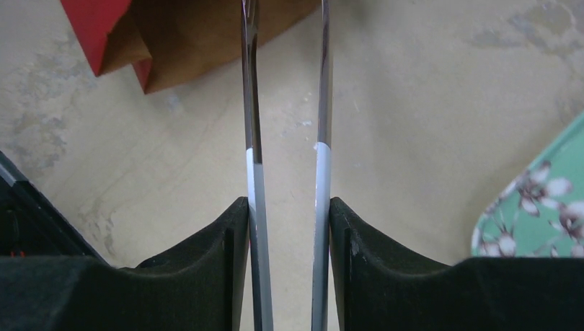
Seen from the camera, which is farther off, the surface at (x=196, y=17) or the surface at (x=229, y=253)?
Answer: The surface at (x=196, y=17).
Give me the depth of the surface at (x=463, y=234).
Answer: 9.1 inches.
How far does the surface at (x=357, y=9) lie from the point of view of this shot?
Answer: 10.1 inches.
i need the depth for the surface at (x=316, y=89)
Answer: 10.4 inches.
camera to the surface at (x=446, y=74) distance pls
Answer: 9.3 inches.
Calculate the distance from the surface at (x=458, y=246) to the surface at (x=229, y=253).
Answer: 8.1 inches.
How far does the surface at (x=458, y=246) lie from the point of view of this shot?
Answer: 9.2 inches.
